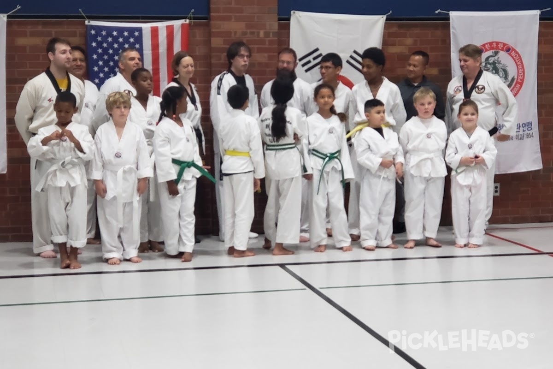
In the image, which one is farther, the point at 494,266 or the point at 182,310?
the point at 494,266

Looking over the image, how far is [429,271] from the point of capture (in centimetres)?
506

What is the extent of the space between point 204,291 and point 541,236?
3533 millimetres

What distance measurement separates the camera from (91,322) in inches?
152

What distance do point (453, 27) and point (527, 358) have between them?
14.8 feet

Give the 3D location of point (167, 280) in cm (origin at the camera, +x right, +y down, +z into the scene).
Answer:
(-74, 66, 491)

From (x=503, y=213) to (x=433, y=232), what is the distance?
1.77 metres

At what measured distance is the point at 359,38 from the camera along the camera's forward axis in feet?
22.9

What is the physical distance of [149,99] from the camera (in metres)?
6.05

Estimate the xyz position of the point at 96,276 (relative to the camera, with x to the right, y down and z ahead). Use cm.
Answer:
(-127, 65, 508)

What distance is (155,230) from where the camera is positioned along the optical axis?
615 centimetres

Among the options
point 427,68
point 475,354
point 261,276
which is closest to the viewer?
point 475,354

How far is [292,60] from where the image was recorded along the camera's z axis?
21.0 ft

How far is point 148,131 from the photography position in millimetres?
5938

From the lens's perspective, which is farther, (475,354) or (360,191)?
(360,191)

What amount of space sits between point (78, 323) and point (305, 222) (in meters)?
3.03

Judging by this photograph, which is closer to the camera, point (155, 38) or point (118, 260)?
point (118, 260)

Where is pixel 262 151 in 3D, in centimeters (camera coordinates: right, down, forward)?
(-11, -26, 582)

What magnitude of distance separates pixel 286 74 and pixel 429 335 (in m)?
2.97

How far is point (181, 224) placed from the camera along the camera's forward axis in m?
5.67

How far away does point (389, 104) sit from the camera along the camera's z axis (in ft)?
21.1

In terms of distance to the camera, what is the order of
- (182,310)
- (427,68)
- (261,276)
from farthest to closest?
(427,68), (261,276), (182,310)

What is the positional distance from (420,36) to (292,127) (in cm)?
227
